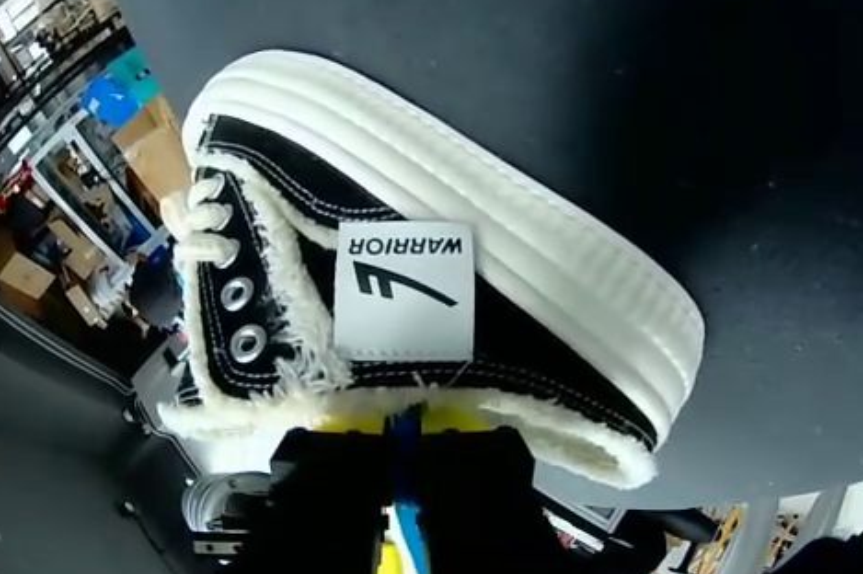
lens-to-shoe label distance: 4 inches
